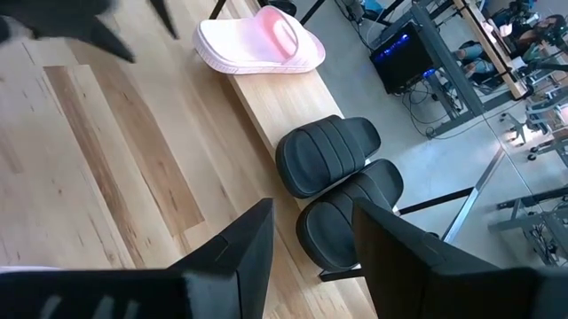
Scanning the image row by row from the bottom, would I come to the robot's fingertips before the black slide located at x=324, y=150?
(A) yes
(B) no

(A)

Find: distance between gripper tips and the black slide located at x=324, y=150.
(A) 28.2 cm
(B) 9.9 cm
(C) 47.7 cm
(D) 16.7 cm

(A)

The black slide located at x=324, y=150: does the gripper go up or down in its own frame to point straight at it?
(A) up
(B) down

(B)

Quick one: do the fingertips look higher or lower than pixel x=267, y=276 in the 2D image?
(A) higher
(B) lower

(A)

